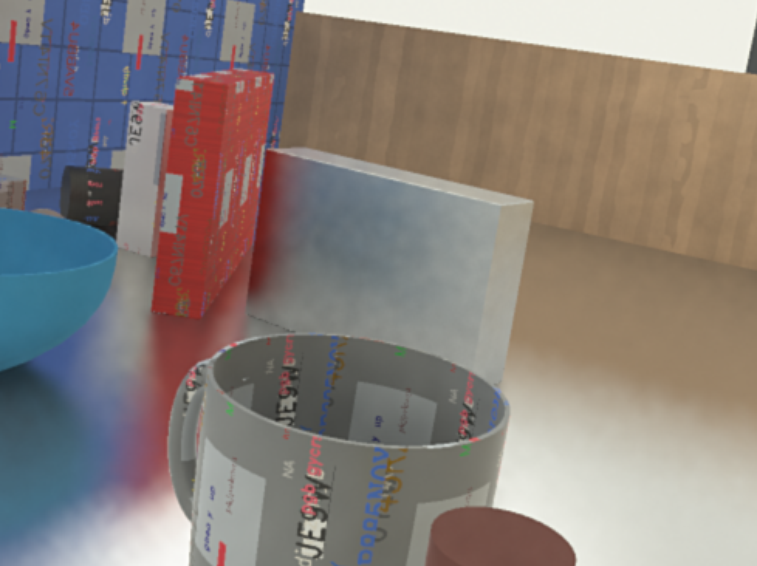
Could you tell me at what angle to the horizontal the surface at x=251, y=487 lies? around 89°
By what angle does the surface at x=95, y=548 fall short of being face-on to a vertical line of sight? around 0°
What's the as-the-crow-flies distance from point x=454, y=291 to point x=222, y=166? around 18 centimetres
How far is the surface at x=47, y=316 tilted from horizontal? around 72°
